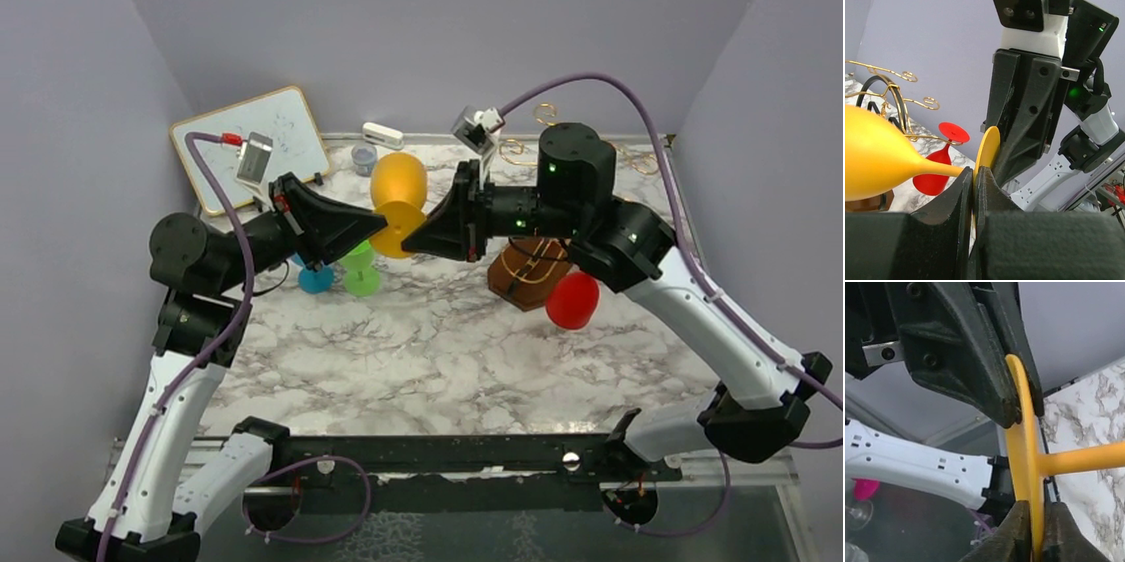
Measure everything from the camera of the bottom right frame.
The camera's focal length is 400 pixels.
**Question:** Is the spot at (x=991, y=400) or the spot at (x=927, y=412) the nearer one?
**Answer:** The spot at (x=991, y=400)

**Question:** From the camera, how far is the spot at (x=1012, y=405)?
**Answer:** 5.2 inches

**Question:** Give me the range from the camera to the spot at (x=1047, y=396).
**Answer:** 30.6 inches

